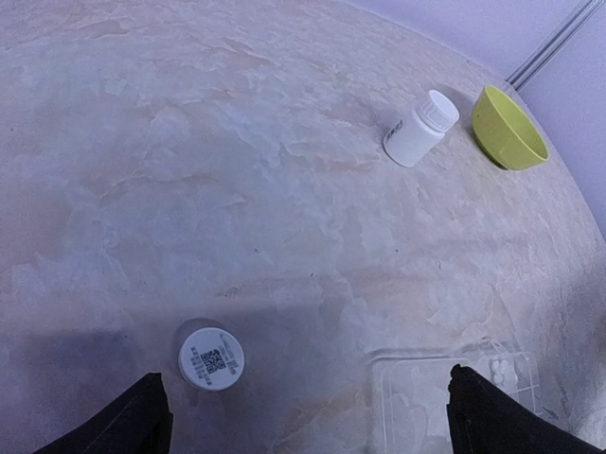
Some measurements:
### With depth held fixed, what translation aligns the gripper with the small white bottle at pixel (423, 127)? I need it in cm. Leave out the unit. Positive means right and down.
(8.3, -5.5)

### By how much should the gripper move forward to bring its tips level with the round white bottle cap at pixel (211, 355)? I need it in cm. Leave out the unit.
2.4

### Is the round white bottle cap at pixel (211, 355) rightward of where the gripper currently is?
No.

